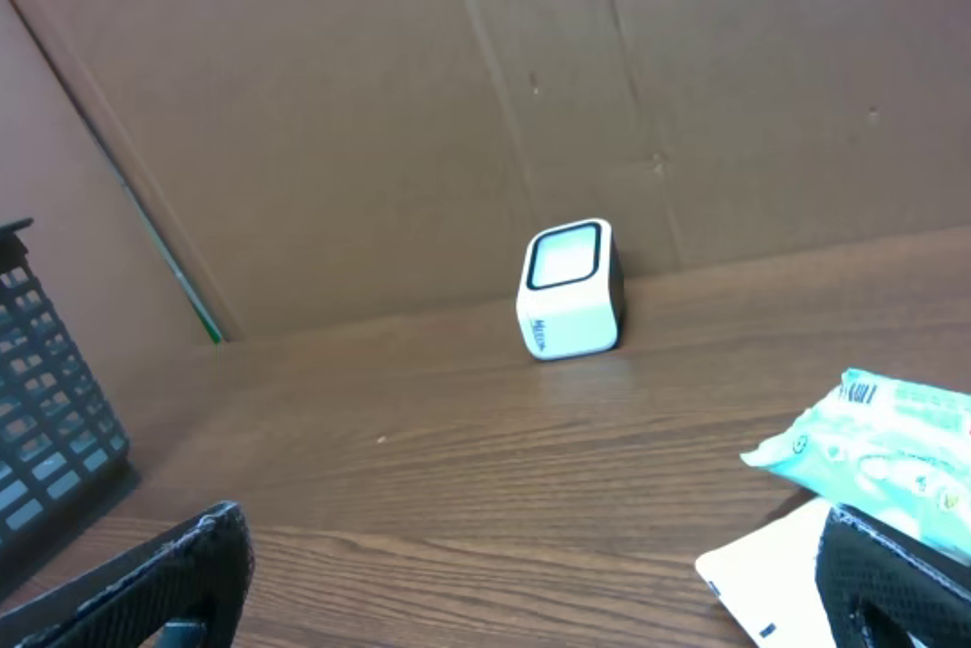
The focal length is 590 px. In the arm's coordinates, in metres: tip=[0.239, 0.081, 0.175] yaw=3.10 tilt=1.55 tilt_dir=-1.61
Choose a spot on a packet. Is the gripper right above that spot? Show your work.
Packet: pixel (959, 465)
Spot straight below the gripper: below the picture
Offset right in the picture ≈ 0.135 m
Offset up in the picture ≈ 0.114 m
Picture right, in the arm's axes = (cos(yaw), sin(yaw)) = (cos(3.10), sin(3.10)) = (-0.999, 0.042)
Picture up, in the arm's axes = (-sin(yaw), cos(yaw)) = (-0.042, -0.999)
Move = offset right × picture right + offset up × picture up = 0.135 × (-0.999, 0.042) + 0.114 × (-0.042, -0.999) = (-0.140, -0.108) m
New position = tip + move = (0.239, 0.081) + (-0.140, -0.108) = (0.099, -0.027) m
Distance to move = √((-0.140)² + (-0.108)²) = 0.177 m
Lined up (within 0.02 m)? 0.177 ≥ 0.02, so no
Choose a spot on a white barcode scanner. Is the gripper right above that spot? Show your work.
White barcode scanner: pixel (570, 288)
Spot straight below the gripper: below the picture
Offset right in the picture ≈ -0.012 m
Offset up in the picture ≈ 0.421 m
Picture right, in the arm's axes = (cos(yaw), sin(yaw)) = (cos(3.10), sin(3.10)) = (-0.999, 0.042)
Picture up, in the arm's axes = (-sin(yaw), cos(yaw)) = (-0.042, -0.999)
Move = offset right × picture right + offset up × picture up = -0.012 × (-0.999, 0.042) + 0.421 × (-0.042, -0.999) = (-0.006, -0.421) m
New position = tip + move = (0.239, 0.081) + (-0.006, -0.421) = (0.233, -0.340) m
Distance to move = √((-0.006)² + (-0.421)²) = 0.421 m
Lined up (within 0.02 m)? 0.421 ≥ 0.02, so no
